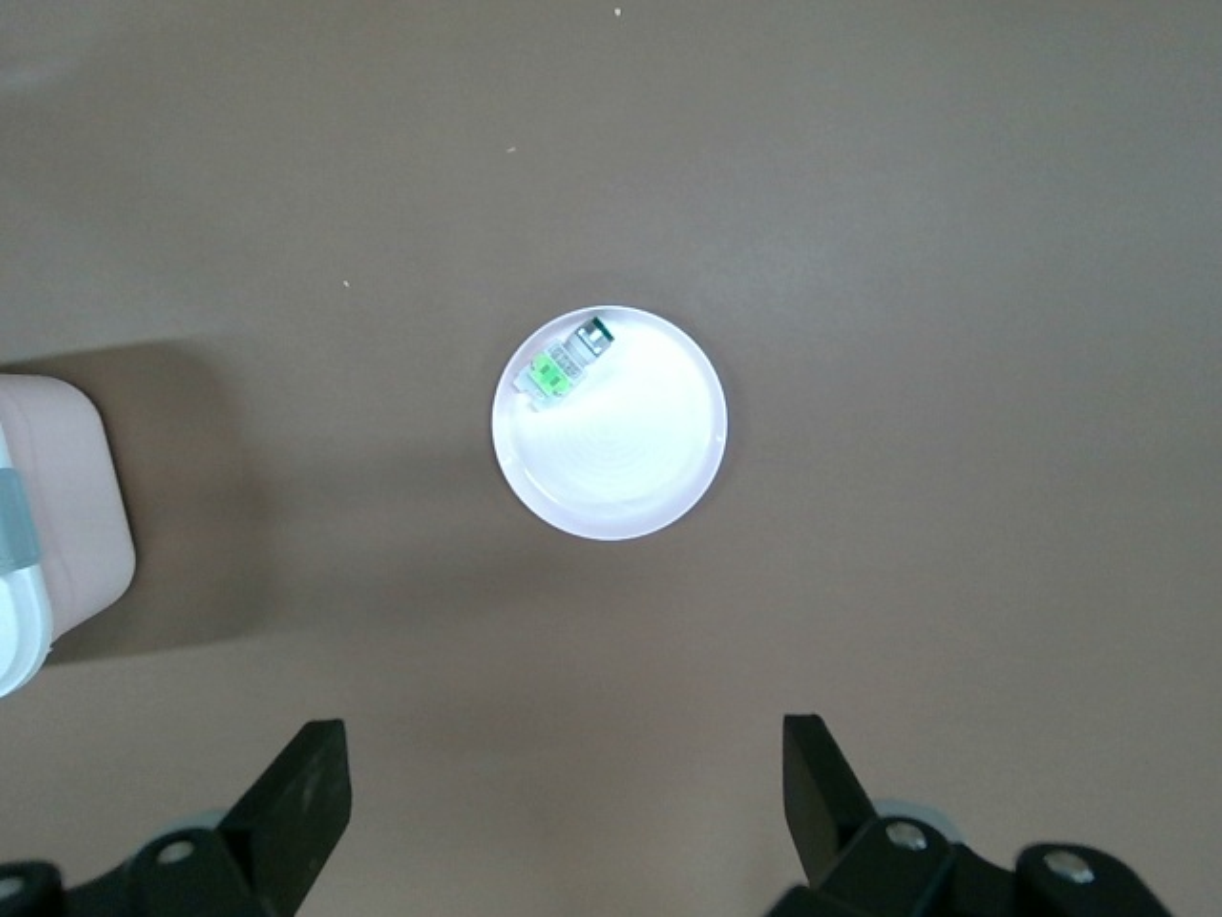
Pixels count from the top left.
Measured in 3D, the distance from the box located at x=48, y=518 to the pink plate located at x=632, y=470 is 0.420 m.
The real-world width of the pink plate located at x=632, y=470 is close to 0.188 m.
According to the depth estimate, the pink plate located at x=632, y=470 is 0.600 m from the camera.
